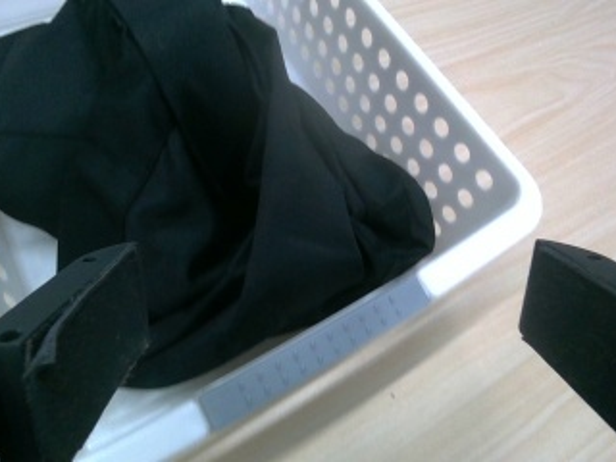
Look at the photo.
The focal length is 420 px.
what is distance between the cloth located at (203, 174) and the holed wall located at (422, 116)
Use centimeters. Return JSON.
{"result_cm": 10.6}
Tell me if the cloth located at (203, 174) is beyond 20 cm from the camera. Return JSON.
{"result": false}
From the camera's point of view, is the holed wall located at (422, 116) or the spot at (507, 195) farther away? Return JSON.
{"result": "holed wall located at (422, 116)"}
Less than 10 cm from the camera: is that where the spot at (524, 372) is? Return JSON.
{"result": false}
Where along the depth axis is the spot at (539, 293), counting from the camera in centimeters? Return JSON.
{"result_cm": 8.9}
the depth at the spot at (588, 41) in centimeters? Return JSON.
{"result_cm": 33.9}
